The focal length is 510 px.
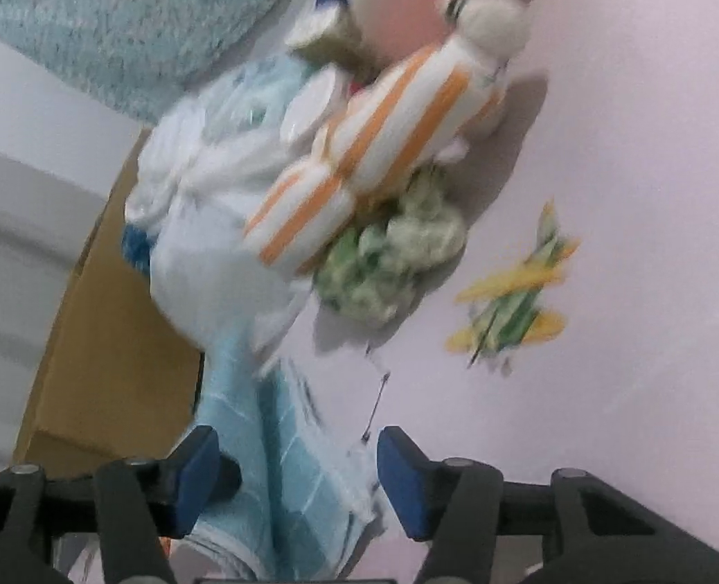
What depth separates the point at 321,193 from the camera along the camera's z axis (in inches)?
9.89

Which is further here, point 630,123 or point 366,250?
point 366,250

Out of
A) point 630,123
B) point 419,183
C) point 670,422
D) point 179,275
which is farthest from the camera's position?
point 179,275

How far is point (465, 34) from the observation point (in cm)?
21.1

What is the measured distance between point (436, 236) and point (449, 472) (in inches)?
6.50

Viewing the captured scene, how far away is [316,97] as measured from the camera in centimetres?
28.8

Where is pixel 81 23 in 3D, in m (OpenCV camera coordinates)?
(-1.121, -1.154, 1.741)

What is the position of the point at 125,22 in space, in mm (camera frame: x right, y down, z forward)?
(-920, -1130, 1773)

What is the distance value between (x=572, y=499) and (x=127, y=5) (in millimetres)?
2248

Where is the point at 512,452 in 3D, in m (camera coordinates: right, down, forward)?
(0.056, 0.056, 0.174)

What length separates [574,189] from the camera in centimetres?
20.1

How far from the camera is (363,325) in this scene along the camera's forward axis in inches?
11.70

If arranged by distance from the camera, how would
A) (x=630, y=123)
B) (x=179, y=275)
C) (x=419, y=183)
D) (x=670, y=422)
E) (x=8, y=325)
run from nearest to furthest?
(x=670, y=422) < (x=630, y=123) < (x=419, y=183) < (x=179, y=275) < (x=8, y=325)

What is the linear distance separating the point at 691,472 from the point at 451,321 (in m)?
0.137

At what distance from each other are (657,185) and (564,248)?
0.150 feet

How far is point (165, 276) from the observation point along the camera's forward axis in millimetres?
347

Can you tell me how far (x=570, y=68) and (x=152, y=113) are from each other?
2153 millimetres

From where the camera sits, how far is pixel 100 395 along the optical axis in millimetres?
370

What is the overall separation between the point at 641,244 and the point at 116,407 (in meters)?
0.378

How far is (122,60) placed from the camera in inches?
74.41

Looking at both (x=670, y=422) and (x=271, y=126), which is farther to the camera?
(x=271, y=126)

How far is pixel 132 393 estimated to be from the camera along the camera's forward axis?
393 millimetres

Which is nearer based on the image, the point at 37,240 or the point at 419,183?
the point at 419,183
